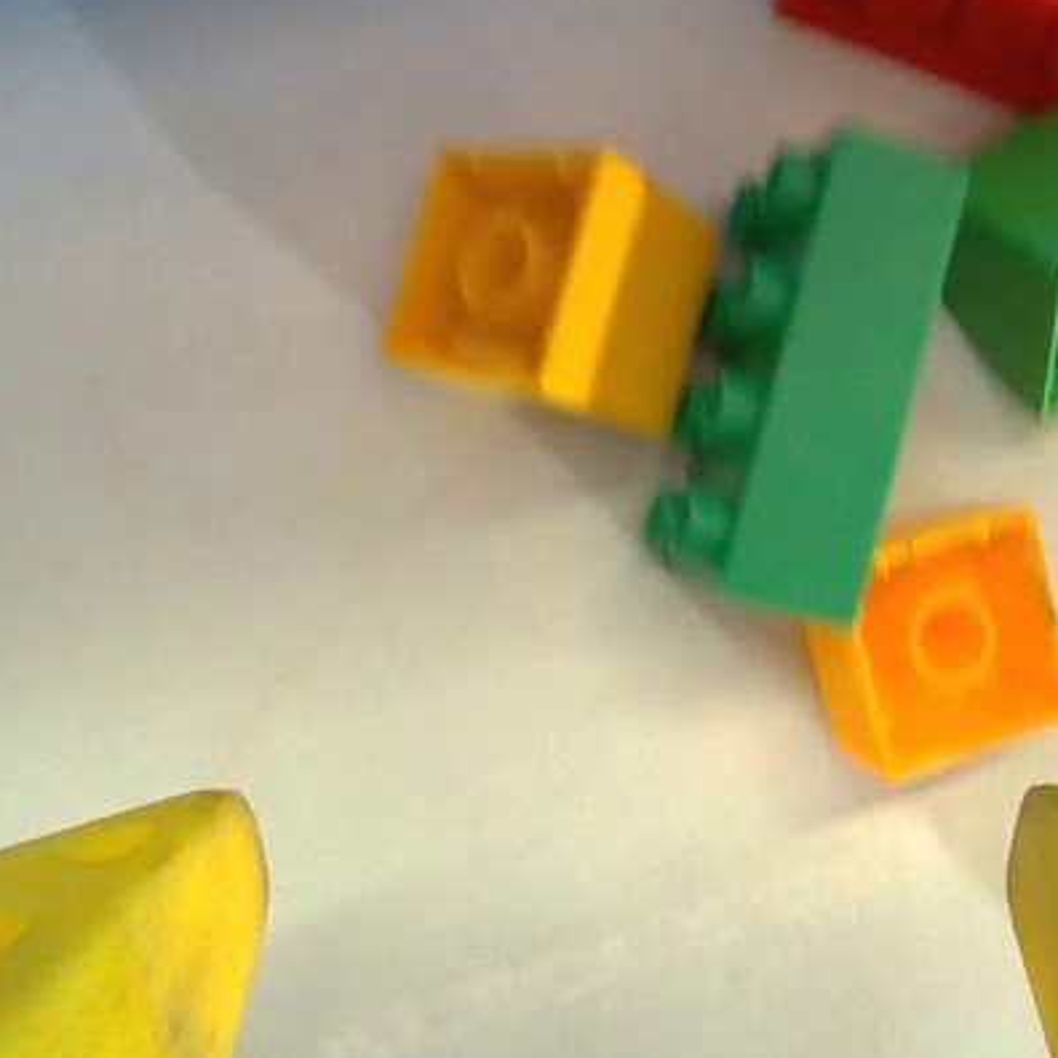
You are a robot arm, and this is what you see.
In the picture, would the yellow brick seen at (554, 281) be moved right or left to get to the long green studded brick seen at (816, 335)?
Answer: Right
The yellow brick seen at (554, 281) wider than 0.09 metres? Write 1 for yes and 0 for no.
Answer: 0
